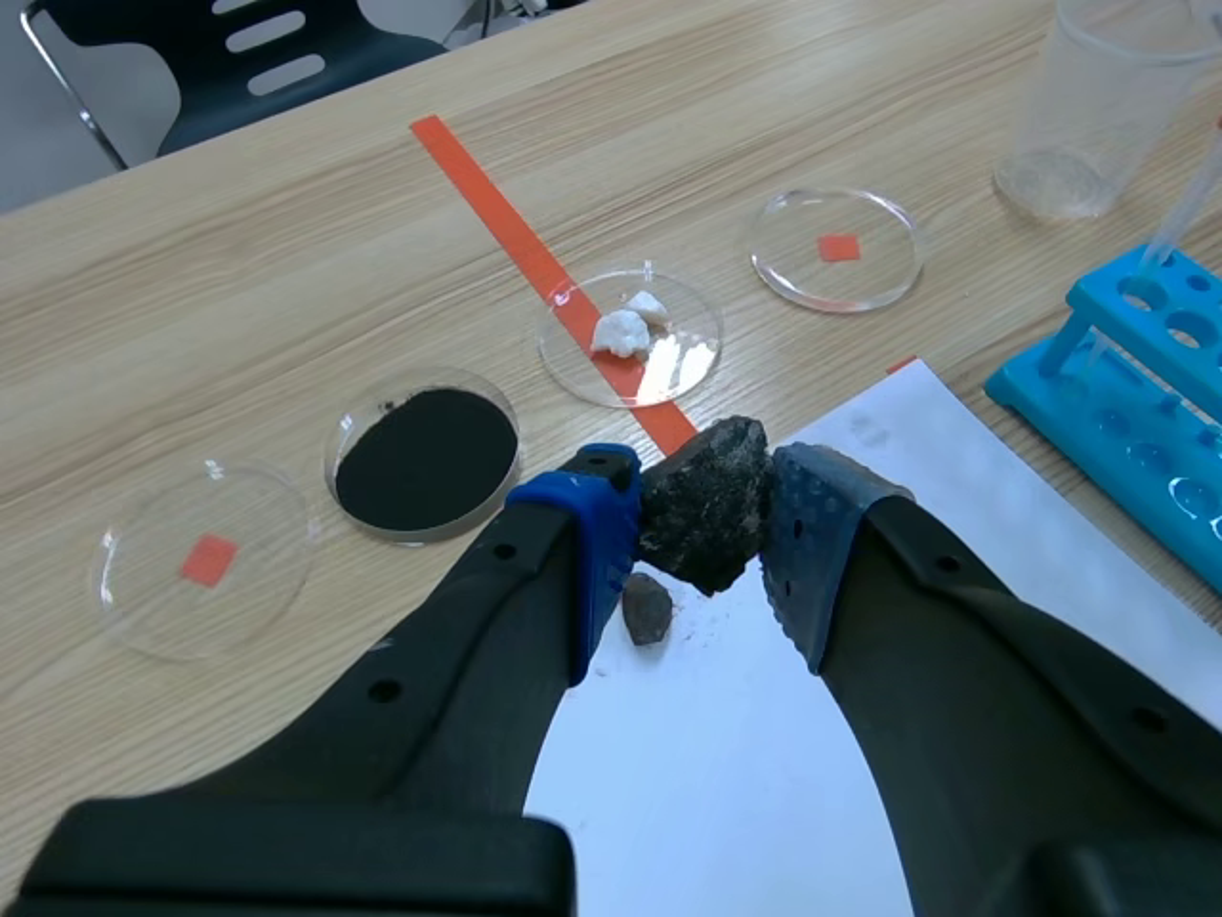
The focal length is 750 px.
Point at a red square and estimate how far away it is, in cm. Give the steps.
Location: (201, 558)
Edges: (197, 584), (220, 538)
Size in the image = √((220 - 197)² + (584 - 538)²) = 51 px
Real size ≈ 2.1 cm
Depth = focal length × real size / size in the image = 750 × 2.1 / 51 = 30.9 cm
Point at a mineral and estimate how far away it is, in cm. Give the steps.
Location: (707, 493)
Edges: (642, 499), (768, 508)
Size in the image = √((768 - 642)² + (508 - 499)²) = 126 px
Real size ≈ 2.4 cm
Depth = focal length × real size / size in the image = 750 × 2.4 / 126 = 14.3 cm
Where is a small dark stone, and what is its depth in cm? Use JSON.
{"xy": [648, 608], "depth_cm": 27.8}
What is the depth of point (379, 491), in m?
0.324
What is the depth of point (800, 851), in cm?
24.9
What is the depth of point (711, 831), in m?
0.253
